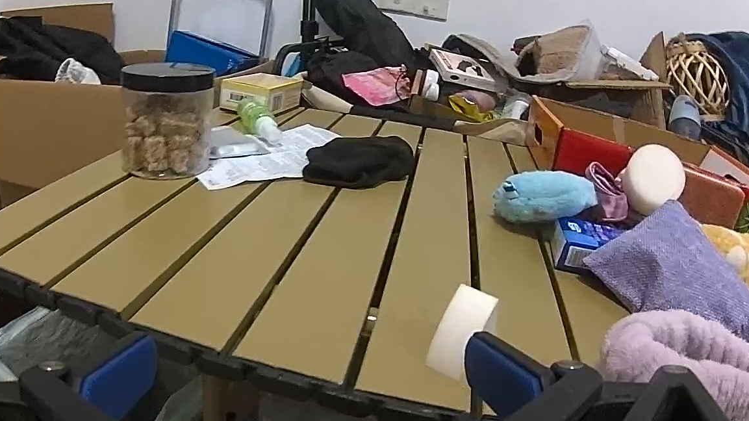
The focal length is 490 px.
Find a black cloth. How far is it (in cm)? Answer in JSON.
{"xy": [358, 162], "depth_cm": 44.2}
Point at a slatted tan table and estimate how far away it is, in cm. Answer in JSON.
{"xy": [251, 250], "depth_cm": 31.3}
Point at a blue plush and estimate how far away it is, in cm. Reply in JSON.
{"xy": [543, 198], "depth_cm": 34.5}
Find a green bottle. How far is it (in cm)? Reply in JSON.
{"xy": [260, 120], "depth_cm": 53.4}
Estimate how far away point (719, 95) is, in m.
0.817
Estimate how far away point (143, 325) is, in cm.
23.3
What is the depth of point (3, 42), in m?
0.785
